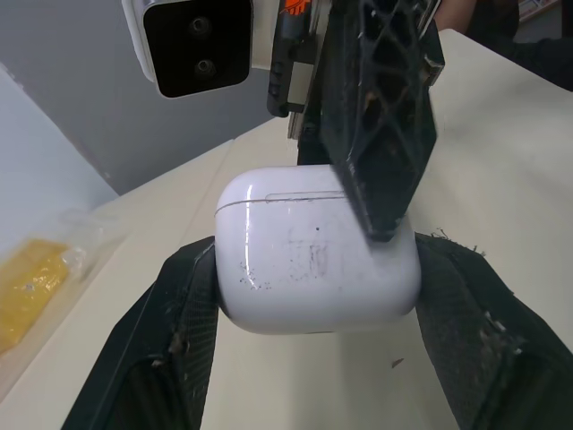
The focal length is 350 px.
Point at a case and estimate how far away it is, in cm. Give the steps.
Pixel: (312, 251)
Edges: (216, 254), (415, 243)
Apparent span = sqrt((415 - 216)**2 + (254 - 243)**2) = 199 px
Real span ~ 4.8 cm
Distance = focal length * real span / apparent span = 350 * 4.8 / 199 = 8.4 cm
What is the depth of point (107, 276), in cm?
44.3
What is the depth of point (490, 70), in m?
0.36
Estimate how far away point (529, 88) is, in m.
0.30
